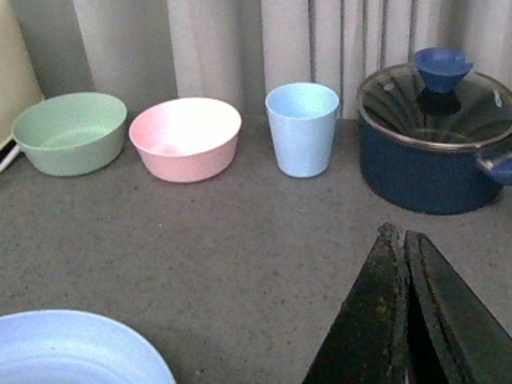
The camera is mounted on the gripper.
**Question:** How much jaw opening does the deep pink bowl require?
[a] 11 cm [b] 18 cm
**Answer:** [a]

